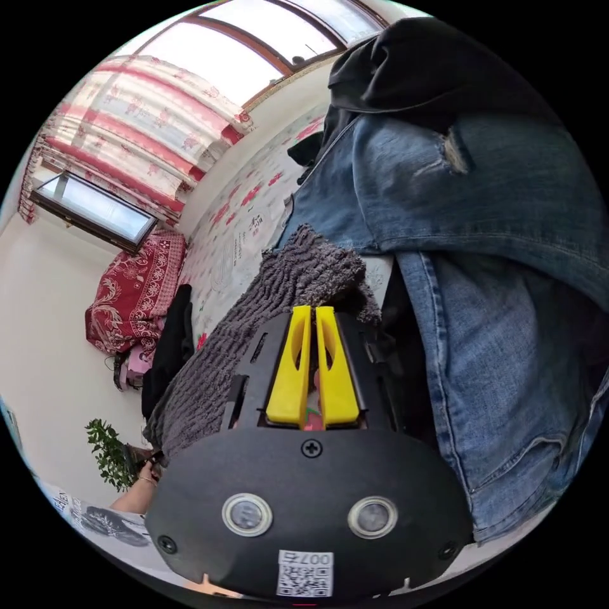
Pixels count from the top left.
- nearer the camera, the point at (240,203) or the point at (158,292): the point at (240,203)
- distance camera to the point at (352,232): 26.6 cm
- Euclidean distance the point at (316,469) to the point at (203,238): 129.3 cm
- the point at (203,238) distance to camera: 100.6 cm
- direct distance the point at (264,194)–the point at (240,203): 24.8 cm
- depth offset the point at (264,194) relative to the point at (310,164): 14.4 cm
- the point at (316,469) observed depth: 4.0 cm
- the point at (158,292) / the point at (310,164) distance: 119.2 cm
